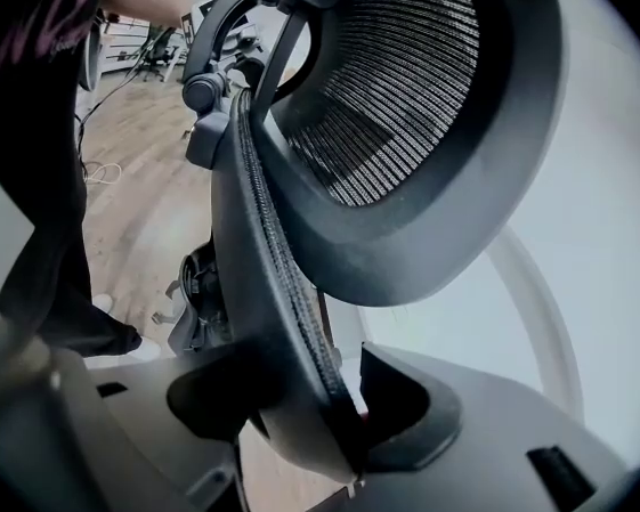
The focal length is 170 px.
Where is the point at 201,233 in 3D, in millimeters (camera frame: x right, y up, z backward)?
(-888, 176, -1133)

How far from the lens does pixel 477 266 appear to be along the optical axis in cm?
81.6

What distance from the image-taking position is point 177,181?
1.155 metres

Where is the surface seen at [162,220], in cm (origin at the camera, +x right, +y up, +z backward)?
(-108.3, 25.1, -92.6)

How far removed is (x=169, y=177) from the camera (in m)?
1.108

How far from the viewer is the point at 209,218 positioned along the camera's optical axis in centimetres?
125.3

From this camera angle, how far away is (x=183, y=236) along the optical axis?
3.298 ft

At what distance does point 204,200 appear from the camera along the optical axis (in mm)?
1300

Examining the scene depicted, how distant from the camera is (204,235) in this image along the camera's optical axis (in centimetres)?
114.9

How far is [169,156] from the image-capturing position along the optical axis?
118.7 cm

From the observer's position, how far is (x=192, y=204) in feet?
3.867
